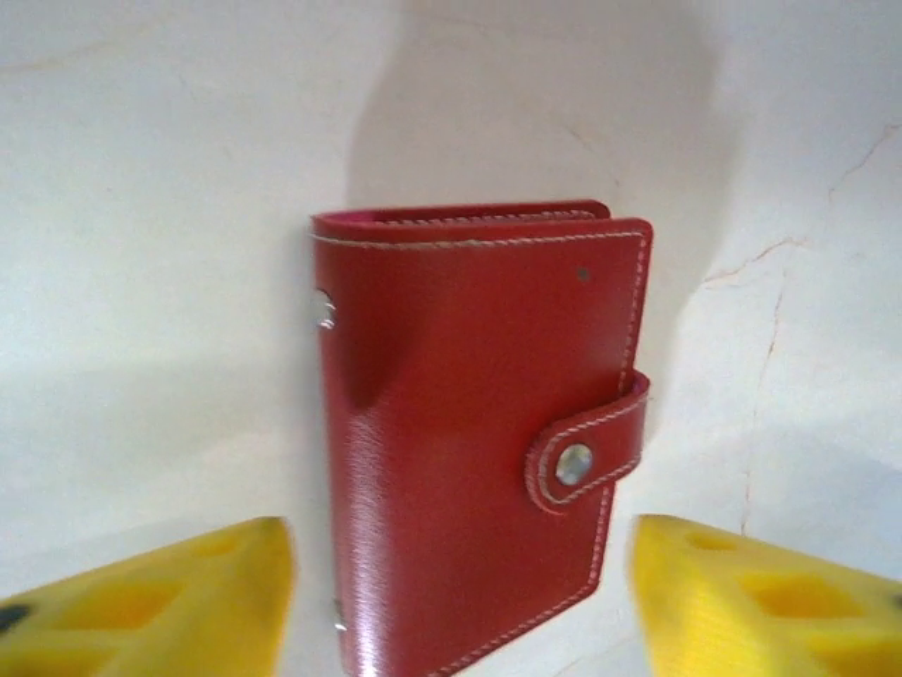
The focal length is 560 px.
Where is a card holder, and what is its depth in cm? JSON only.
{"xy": [472, 439], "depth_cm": 11.1}
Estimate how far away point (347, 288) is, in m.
0.10
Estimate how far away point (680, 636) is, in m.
0.08
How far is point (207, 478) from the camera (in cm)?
11.4
